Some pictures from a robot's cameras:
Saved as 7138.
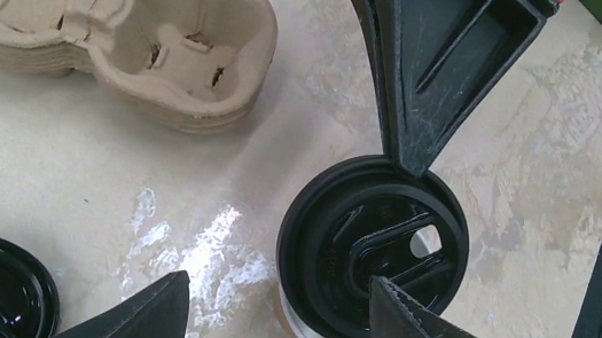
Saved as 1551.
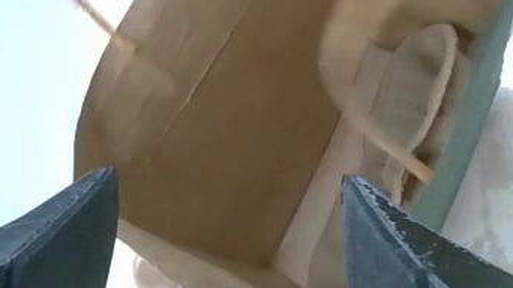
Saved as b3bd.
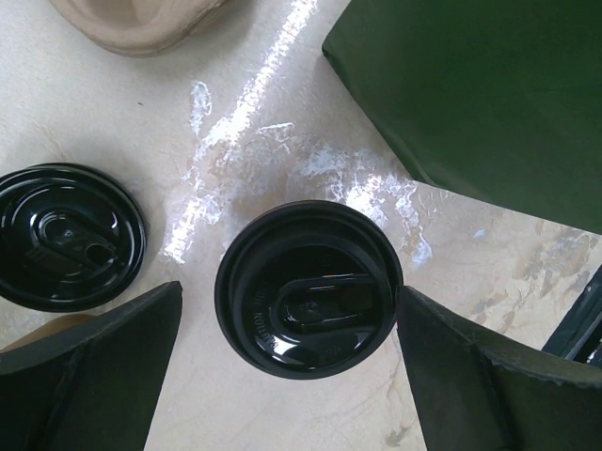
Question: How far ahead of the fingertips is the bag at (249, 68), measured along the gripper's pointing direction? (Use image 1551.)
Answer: 131 millimetres

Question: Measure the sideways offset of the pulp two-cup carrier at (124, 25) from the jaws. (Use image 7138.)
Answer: left by 100 millimetres

